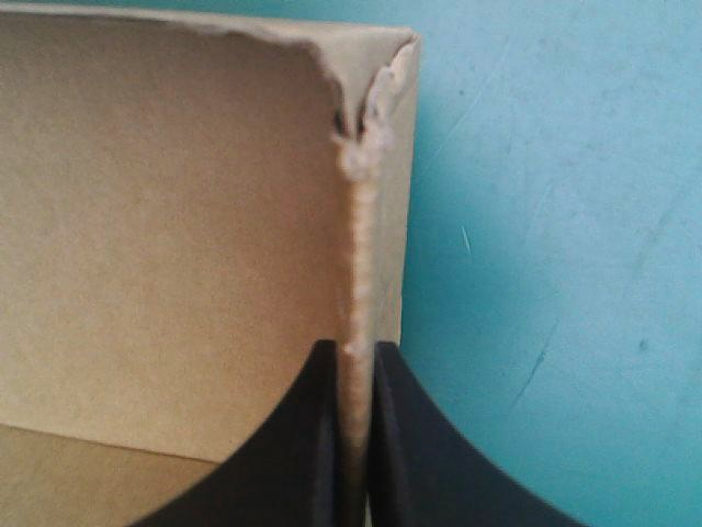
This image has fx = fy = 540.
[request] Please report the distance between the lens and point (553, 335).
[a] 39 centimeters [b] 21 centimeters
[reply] b
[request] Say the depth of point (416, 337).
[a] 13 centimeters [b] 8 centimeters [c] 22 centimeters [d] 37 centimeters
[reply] c
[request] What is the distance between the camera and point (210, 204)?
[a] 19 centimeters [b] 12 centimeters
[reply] a
